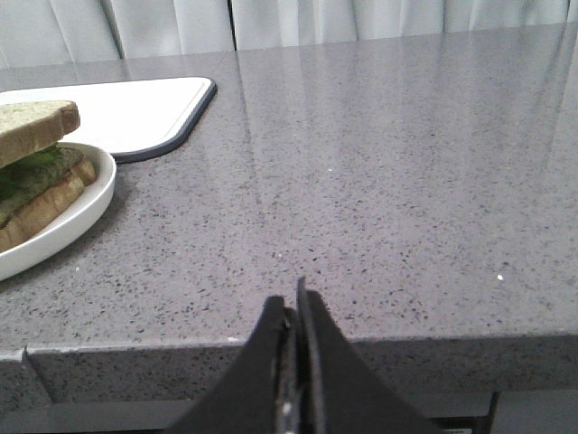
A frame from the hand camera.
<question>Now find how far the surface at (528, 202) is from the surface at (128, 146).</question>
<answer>Roughly 12.5 inches.</answer>
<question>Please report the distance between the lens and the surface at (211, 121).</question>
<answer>Roughly 18.0 inches.</answer>
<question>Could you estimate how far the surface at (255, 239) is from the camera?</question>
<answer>Roughly 10.5 inches.</answer>
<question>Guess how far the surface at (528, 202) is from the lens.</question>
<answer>Roughly 10.9 inches.</answer>
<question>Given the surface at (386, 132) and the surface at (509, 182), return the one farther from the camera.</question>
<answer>The surface at (386, 132).</answer>
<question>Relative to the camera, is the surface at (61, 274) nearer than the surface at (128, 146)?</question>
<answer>Yes.</answer>
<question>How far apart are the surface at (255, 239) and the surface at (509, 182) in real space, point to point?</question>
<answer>Roughly 6.9 inches.</answer>
